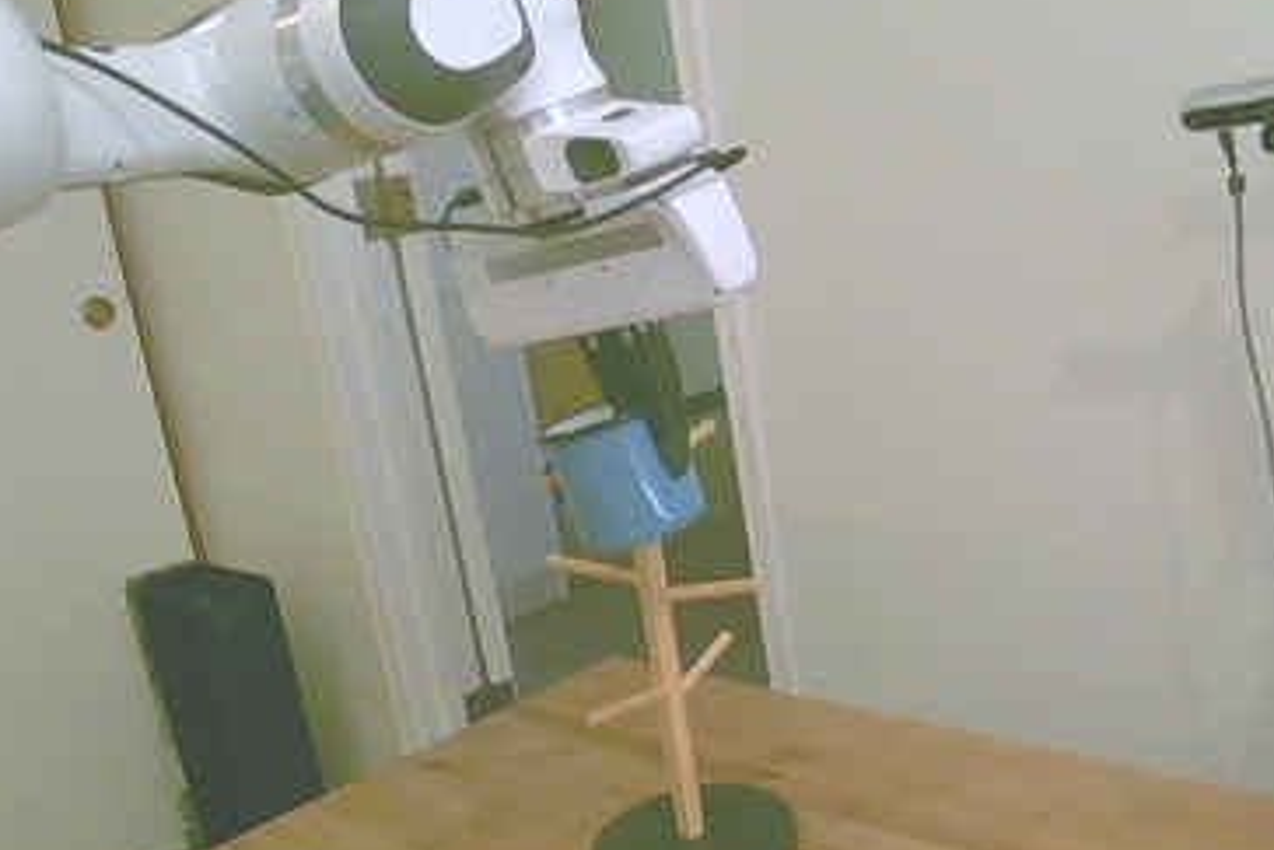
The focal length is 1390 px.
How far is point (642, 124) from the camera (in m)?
0.722
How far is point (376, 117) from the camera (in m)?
0.648
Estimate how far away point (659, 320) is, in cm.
79.3
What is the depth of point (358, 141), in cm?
67.1
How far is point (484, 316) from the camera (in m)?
0.832
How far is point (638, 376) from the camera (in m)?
0.800
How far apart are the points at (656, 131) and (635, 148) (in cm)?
2.0
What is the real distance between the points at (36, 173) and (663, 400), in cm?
36.2
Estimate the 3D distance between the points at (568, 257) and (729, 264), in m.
0.106
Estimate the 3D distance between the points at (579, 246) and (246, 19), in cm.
19.8
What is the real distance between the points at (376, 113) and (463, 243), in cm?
16.9
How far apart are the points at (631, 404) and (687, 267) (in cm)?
11.1
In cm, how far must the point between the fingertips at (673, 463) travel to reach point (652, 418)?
3.7
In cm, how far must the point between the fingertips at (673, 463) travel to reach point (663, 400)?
4.6
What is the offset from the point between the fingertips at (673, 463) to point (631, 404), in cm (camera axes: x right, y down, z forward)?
-2.2, -3.4, -2.1
